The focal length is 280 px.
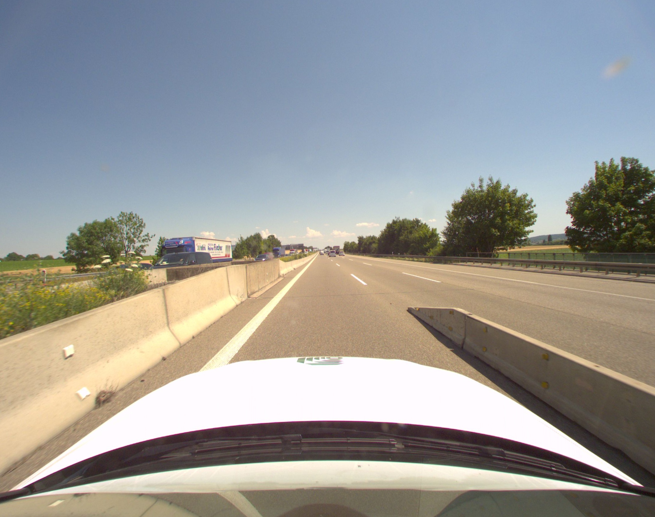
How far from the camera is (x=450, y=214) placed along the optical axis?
38.6m

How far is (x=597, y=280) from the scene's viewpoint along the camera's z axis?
13512 mm

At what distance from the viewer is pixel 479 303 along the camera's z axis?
8.22 metres

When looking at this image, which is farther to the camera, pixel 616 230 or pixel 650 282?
pixel 616 230

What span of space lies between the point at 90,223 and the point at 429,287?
38545 mm

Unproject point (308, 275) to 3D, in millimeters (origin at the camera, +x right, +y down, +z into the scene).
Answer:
(-1336, 1102, 19030)

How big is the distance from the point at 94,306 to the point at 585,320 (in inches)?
349

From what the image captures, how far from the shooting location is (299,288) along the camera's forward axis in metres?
12.1

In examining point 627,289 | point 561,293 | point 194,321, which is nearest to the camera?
point 194,321

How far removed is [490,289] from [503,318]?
17.0 feet

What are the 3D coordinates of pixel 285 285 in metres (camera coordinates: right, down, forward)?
(-2.00, 1.26, 13.08)

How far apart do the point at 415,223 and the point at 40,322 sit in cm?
5601

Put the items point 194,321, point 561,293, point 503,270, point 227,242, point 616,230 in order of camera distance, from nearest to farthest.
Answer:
point 194,321, point 561,293, point 503,270, point 616,230, point 227,242

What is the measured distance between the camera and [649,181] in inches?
894

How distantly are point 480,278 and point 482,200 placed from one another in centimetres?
1842

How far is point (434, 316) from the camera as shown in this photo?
563cm

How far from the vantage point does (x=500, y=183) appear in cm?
3135

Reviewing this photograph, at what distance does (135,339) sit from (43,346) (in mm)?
1249

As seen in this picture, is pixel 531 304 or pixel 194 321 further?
pixel 531 304

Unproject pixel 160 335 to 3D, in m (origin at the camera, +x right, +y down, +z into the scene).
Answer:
(-2.54, 1.15, 4.16)

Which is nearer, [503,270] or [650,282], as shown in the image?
[650,282]

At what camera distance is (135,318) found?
145 inches

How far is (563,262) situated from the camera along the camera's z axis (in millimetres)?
16603
